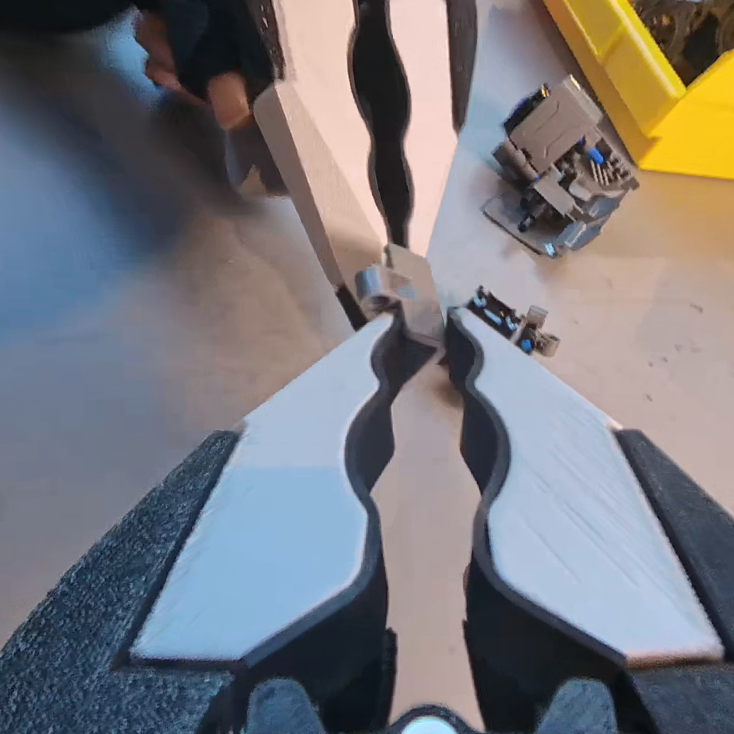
**Give the depth of point (682, 275) relative to the camera. Answer in cm.**
29.6

**How far into the scene is point (131, 318), counting from the camera, in cm?**
20.3

**Need depth of point (636, 47) from the camera. Answer in cm.**
30.4

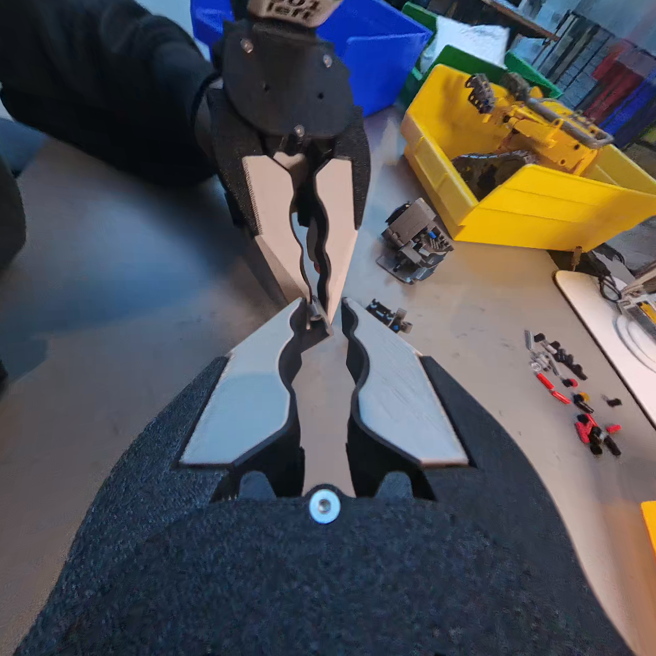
**Give the depth of point (528, 33) relative to the camera. Answer in cm.**
231.1

**How far into the scene is point (219, 174), counting from the camera, in cm?**
14.7

**Need depth of point (470, 21) from the camera. Answer in cm.**
261.0

